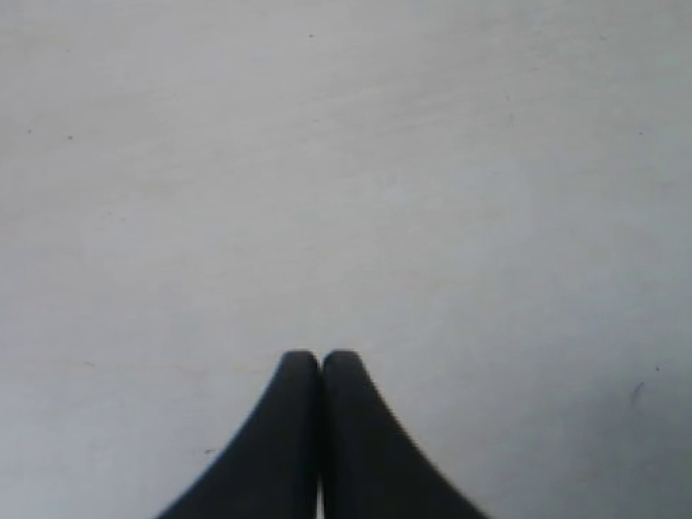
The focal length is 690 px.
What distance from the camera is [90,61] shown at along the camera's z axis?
27.1 cm

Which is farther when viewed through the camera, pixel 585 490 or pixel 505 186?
pixel 505 186

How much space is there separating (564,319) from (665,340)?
3.1 centimetres

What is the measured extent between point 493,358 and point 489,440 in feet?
0.082

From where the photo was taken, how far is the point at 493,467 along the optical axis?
0.212 m

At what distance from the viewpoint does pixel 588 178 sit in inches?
9.86

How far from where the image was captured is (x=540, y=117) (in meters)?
0.261

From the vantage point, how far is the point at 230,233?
0.242m

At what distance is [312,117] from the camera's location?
261mm

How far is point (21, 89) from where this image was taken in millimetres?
266

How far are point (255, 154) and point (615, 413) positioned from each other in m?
0.147

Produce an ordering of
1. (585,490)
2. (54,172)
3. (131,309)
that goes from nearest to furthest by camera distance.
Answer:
(585,490), (131,309), (54,172)

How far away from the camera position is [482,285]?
0.769ft

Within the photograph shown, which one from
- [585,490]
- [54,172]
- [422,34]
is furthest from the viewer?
[422,34]

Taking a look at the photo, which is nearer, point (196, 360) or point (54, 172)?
point (196, 360)

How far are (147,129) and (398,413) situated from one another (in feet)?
0.457

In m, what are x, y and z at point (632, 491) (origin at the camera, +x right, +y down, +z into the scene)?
(0.082, 0.066, 0.210)

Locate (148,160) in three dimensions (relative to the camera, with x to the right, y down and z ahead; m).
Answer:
(-0.073, -0.037, 0.253)

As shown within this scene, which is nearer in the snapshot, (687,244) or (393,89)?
(687,244)

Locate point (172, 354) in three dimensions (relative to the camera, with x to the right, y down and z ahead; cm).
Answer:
(-5.6, 3.1, 22.5)

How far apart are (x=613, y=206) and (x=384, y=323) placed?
3.59 inches

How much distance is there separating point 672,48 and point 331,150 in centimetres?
13.9

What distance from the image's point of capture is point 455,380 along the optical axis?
222 mm
